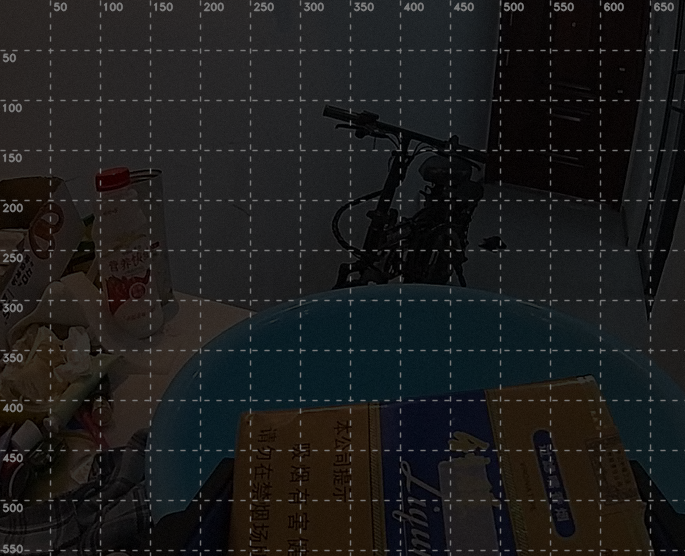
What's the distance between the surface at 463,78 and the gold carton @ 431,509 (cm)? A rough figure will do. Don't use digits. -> Three hundred nineteen centimetres.
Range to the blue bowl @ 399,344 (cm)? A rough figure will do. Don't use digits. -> Thirty-six centimetres.
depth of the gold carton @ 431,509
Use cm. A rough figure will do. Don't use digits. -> Eight centimetres.
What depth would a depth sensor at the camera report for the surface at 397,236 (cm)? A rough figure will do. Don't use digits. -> One hundred fifty-six centimetres.
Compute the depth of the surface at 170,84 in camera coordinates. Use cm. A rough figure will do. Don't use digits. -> One hundred two centimetres.
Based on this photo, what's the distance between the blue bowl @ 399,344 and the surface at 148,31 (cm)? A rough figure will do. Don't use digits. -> Ninety-five centimetres.
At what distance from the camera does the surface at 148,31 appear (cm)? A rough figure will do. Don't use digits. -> Ninety-two centimetres.
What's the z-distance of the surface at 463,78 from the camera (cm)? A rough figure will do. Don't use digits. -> Two hundred eighty-eight centimetres.
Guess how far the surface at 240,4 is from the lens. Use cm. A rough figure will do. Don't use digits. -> One hundred thirteen centimetres.
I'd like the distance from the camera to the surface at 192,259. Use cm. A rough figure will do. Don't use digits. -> One hundred twenty-three centimetres.
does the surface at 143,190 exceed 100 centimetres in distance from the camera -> No.
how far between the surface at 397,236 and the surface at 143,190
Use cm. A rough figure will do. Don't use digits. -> One hundred twelve centimetres.
